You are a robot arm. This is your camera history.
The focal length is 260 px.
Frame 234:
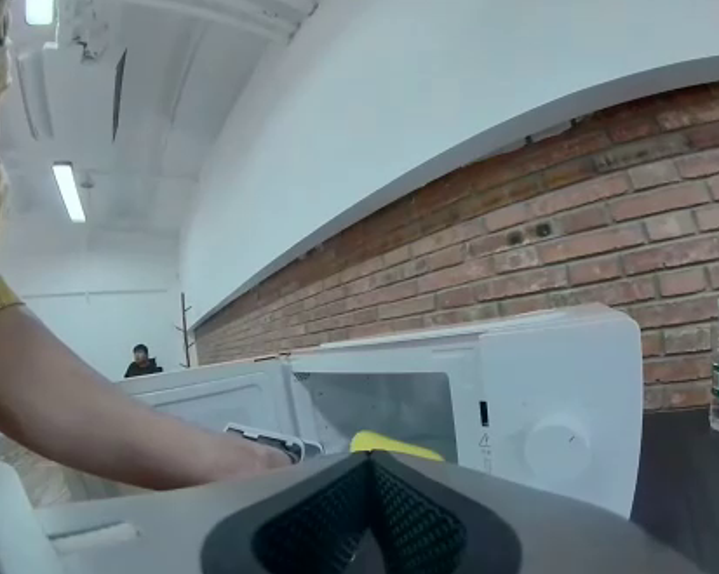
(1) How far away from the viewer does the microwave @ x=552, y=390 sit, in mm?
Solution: Roughly 119 millimetres.
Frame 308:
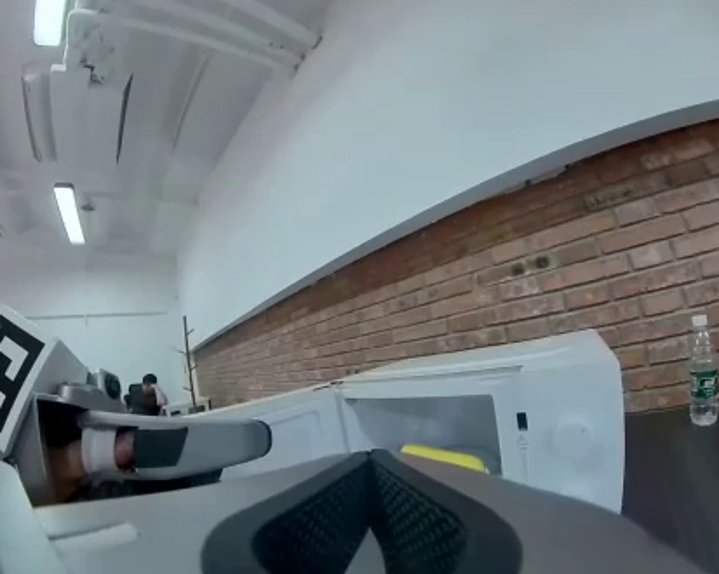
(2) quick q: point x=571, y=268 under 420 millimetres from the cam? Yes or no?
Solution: no
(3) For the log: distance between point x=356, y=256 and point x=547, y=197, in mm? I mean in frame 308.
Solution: Straight line: 702 millimetres.
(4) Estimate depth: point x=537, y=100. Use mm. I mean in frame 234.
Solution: Roughly 435 millimetres.
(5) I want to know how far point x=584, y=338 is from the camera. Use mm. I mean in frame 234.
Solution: Roughly 109 millimetres from the viewpoint.
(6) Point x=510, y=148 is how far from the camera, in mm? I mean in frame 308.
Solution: Estimated at 588 millimetres.
